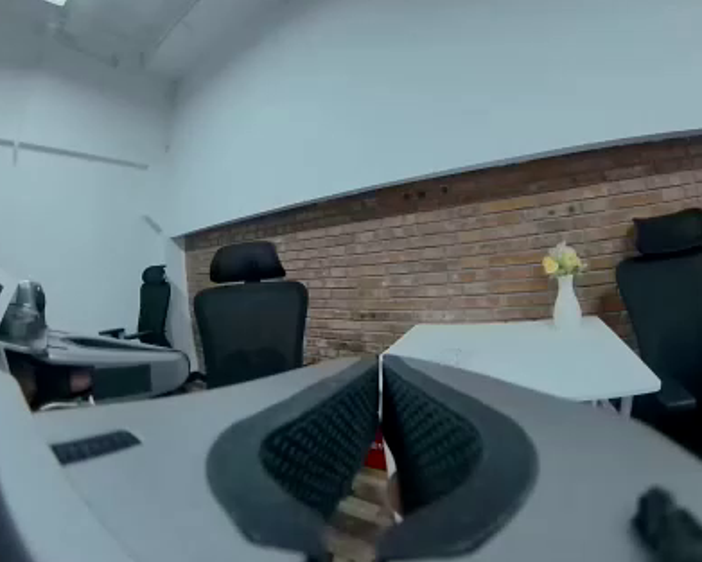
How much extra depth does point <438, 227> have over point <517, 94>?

16.0 inches

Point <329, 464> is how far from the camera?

3.5 inches

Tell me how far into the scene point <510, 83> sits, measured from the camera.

31.6 inches

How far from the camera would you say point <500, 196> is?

40.9 inches

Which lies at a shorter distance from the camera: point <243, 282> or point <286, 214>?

Point <243, 282>

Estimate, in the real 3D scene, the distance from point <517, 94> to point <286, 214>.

57.5 inches

